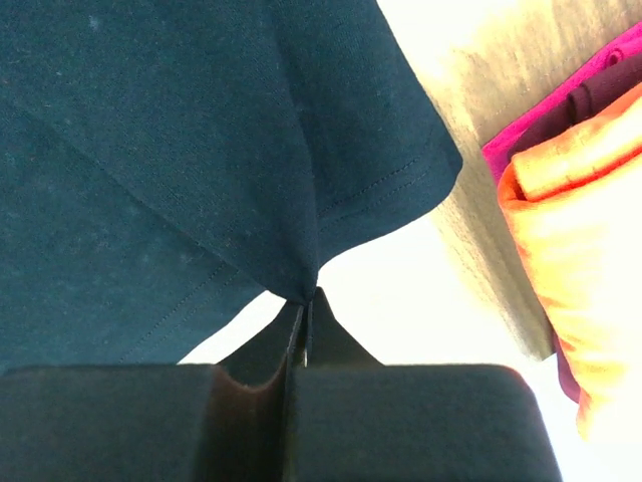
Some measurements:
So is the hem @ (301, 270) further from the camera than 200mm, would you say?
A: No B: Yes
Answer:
A
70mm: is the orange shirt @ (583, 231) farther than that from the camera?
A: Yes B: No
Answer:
A
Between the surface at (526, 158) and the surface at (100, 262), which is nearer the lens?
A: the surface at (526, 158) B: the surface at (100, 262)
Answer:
A
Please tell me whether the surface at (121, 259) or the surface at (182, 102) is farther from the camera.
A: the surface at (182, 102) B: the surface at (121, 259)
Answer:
B
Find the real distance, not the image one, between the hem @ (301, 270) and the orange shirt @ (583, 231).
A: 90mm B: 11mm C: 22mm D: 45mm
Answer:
A
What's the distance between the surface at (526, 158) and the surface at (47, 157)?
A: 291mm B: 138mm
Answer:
B
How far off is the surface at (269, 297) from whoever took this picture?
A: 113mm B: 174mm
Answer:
B
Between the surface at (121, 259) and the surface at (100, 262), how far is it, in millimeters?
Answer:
7mm
